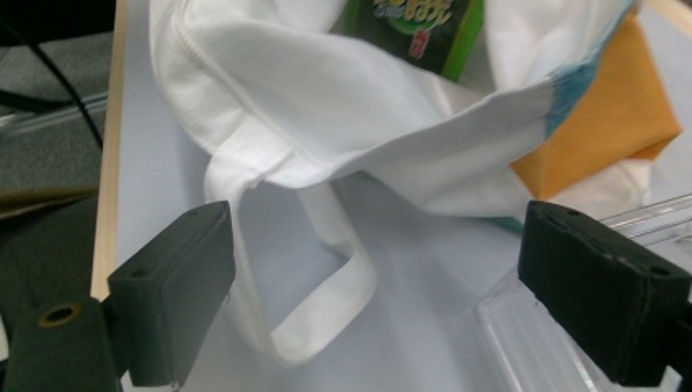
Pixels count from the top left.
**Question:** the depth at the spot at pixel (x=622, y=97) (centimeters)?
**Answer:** 21.8

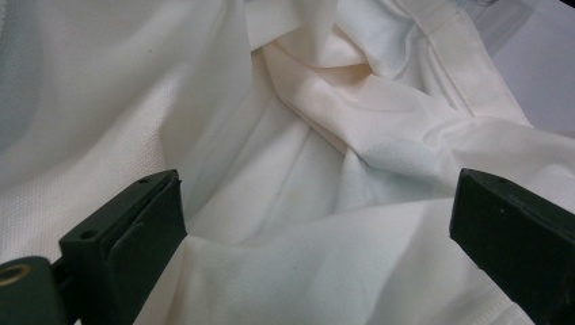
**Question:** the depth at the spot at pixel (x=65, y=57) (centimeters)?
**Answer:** 10.0

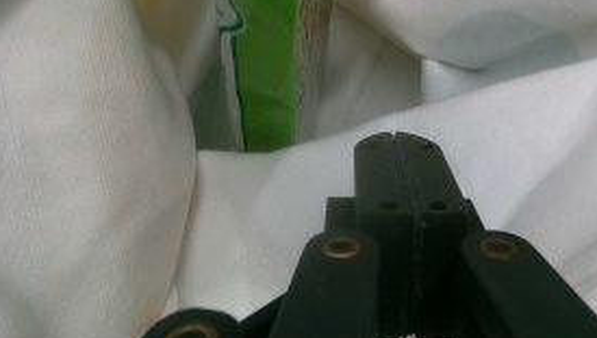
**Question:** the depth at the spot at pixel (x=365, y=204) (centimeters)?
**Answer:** 8.0

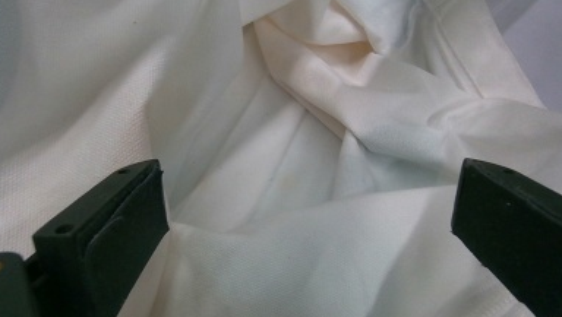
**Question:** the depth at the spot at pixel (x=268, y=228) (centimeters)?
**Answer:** 13.7

